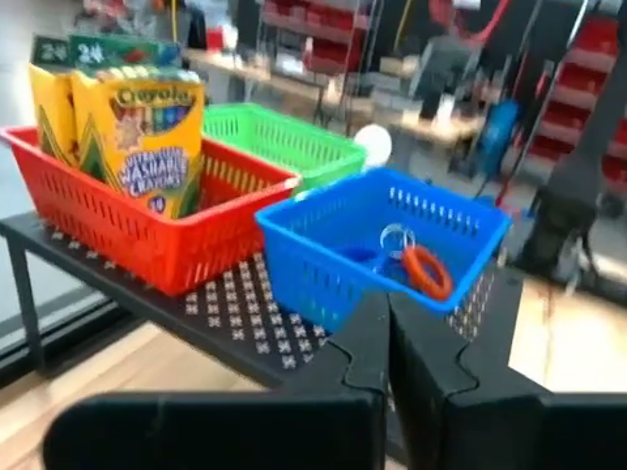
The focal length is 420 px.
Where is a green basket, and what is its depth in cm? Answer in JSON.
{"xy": [280, 139], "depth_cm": 42.1}
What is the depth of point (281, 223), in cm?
24.3
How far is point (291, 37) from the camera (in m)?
4.426
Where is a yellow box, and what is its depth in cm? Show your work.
Pixel: (137, 109)
Endpoints: (79, 140), (200, 143)
Size in the image = √((200 − 79)² + (143 − 140)²) = 121 px
True size ≈ 7.3 cm
Distance from the camera = focal length × true size ÷ size in the image = 420 × 7.3 ÷ 121 = 25.3 cm
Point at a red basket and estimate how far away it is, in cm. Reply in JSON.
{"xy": [175, 252], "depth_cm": 21.4}
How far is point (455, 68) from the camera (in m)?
2.618
